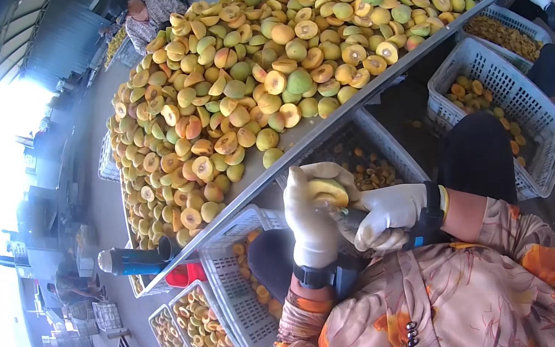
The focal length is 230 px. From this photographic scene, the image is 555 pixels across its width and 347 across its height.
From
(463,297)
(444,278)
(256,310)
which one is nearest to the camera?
(463,297)

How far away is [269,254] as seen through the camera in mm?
459

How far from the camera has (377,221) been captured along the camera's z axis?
0.823 feet

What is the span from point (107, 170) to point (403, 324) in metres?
1.585

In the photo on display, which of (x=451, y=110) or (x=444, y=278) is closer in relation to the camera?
(x=444, y=278)

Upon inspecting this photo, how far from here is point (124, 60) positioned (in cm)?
279.1

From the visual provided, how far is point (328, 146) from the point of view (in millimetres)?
941

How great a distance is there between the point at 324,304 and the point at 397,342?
0.149m

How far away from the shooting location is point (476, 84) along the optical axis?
60.2cm

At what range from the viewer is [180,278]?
101.7 centimetres

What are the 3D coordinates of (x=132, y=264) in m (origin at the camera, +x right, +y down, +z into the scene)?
(-0.513, 0.300, 0.615)

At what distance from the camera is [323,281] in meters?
0.303

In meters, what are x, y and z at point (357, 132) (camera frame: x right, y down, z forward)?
(0.330, -0.176, 0.889)

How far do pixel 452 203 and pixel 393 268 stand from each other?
0.129 metres

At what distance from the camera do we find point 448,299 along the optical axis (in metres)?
0.155

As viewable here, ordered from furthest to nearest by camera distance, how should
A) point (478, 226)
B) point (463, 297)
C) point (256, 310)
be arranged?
point (256, 310)
point (478, 226)
point (463, 297)

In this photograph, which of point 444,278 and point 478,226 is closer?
point 444,278

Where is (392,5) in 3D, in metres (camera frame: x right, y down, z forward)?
(0.287, -0.458, 0.416)

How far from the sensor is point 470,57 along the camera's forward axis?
0.537 metres

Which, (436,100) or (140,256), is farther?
(140,256)

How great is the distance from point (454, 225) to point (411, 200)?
0.080m

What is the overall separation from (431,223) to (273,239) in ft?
0.995

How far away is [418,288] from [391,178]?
0.638 meters
